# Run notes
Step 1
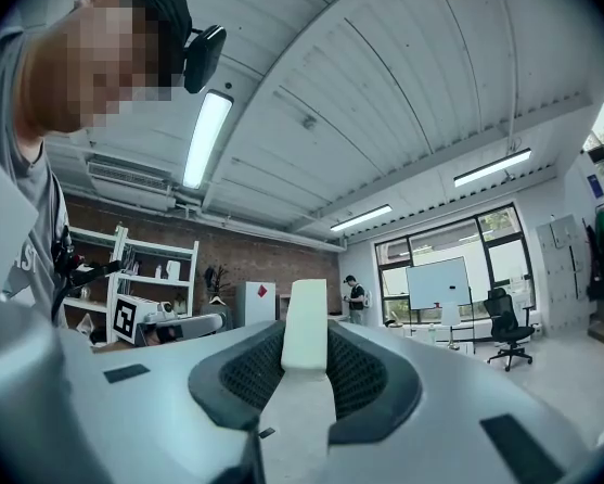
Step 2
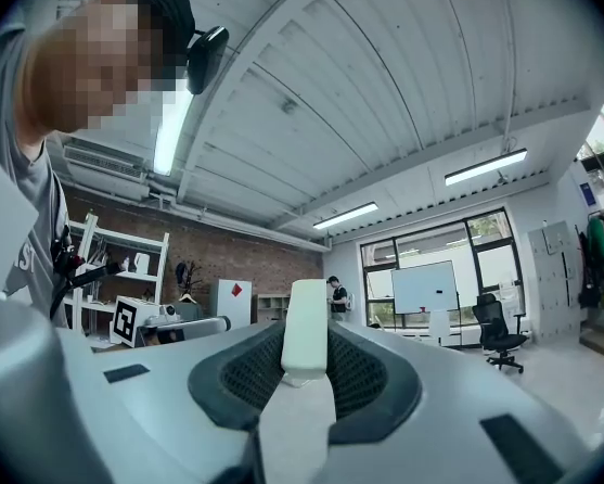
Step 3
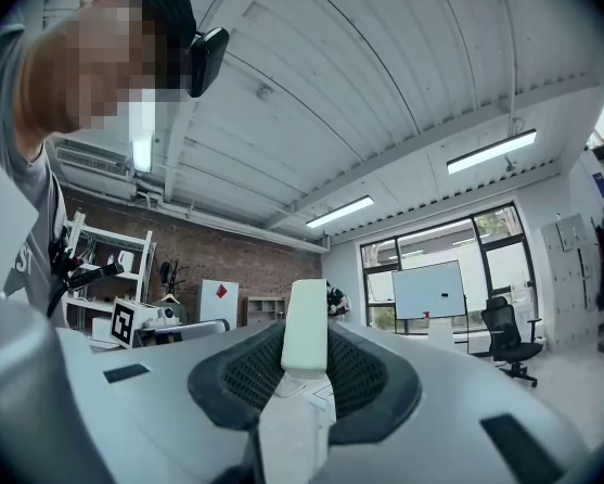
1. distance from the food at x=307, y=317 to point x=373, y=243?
The distance of the food at x=307, y=317 from point x=373, y=243 is about 14.1 ft.
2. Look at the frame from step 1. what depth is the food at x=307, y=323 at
In camera coordinates, the food at x=307, y=323 has a depth of 0.3 ft.
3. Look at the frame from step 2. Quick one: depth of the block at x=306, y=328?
The block at x=306, y=328 has a depth from the camera of 0.3 ft.
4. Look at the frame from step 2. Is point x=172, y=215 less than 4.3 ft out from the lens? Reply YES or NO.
NO
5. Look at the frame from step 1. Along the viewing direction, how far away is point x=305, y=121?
In camera coordinates, point x=305, y=121 has a depth of 4.7 ft.
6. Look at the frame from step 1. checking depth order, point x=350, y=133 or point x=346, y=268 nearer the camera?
Of point x=350, y=133 and point x=346, y=268, the lower depth value goes to point x=350, y=133.
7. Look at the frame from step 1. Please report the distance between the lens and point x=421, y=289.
Point x=421, y=289 is at a depth of 9.4 ft.
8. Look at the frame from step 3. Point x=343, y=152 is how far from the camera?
Point x=343, y=152 appears at a camera distance of 5.9 ft.
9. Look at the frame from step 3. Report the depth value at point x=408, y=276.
Point x=408, y=276 lies at roughly 8.7 ft from the camera.
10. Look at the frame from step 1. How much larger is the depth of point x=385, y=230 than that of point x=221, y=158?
The additional distance from the camera to point x=385, y=230, beyond point x=221, y=158, is 7.7 ft.
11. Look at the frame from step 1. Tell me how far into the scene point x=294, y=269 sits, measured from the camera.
The depth at point x=294, y=269 is 12.8 ft.
